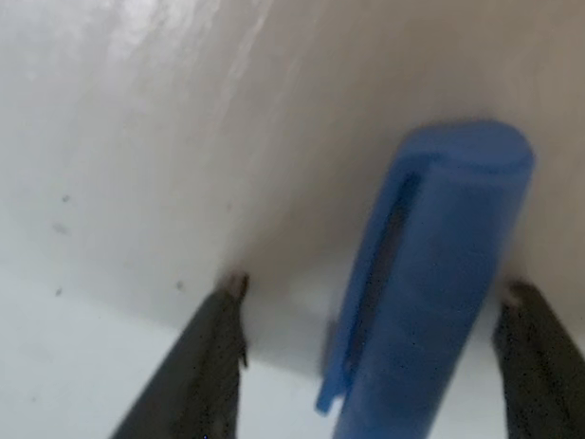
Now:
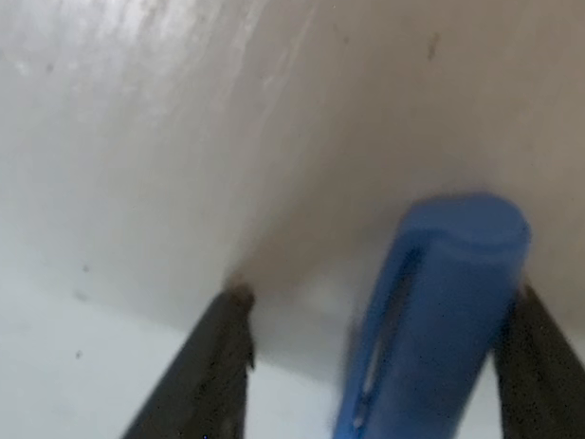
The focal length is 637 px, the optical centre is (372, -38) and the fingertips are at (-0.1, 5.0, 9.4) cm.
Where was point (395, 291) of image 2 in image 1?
[391, 219]
